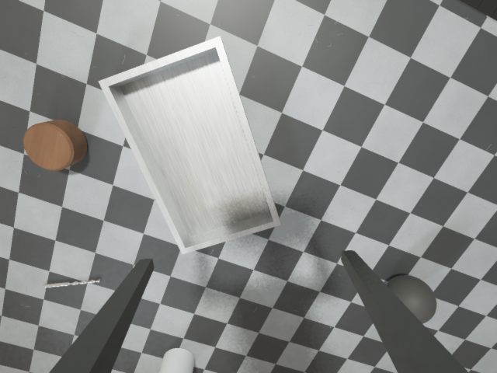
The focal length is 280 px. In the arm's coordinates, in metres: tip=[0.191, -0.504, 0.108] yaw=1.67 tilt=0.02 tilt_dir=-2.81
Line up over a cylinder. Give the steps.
Cylinder: at (54, 144)
Where the gripper would land: (245, 180)
Offset right in the image ≈ -0.128 m
Offset up in the image ≈ 0.037 m
Image right, in the arm's axes = (cos(yaw), sin(yaw)) = (cos(1.67), sin(1.67)) = (-0.099, 0.995)
Image up, in the arm's axes = (-sin(yaw), cos(yaw)) = (-0.995, -0.099)
Move = offset right × image right + offset up × image up = -0.128 × (-0.099, 0.995) + 0.037 × (-0.995, -0.099) = (-0.024, -0.131) m
New position = tip + move = (0.191, -0.504) + (-0.024, -0.131) = (0.167, -0.635) m
Distance to move = √((-0.024)² + (-0.131)²) = 0.133 m
Lined up already (within 0.02 m)? 0.133 ≥ 0.02, so no
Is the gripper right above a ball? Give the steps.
Ball: at (415, 296)
Where the gripper would land: (245, 180)
Offset right in the image ≈ 0.132 m
Offset up in the image ≈ -0.095 m
Image right, in the arm's axes = (cos(yaw), sin(yaw)) = (cos(1.67), sin(1.67)) = (-0.099, 0.995)
Image up, in the arm's axes = (-sin(yaw), cos(yaw)) = (-0.995, -0.099)
Move = offset right × image right + offset up × image up = 0.132 × (-0.099, 0.995) + (-0.095) × (-0.995, -0.099) = (0.081, 0.141) m
New position = tip + move = (0.191, -0.504) + (0.081, 0.141) = (0.272, -0.363) m
Distance to move = √(0.081² + 0.141²) = 0.163 m
Lined up (within 0.02 m)? 0.163 ≥ 0.02, so no
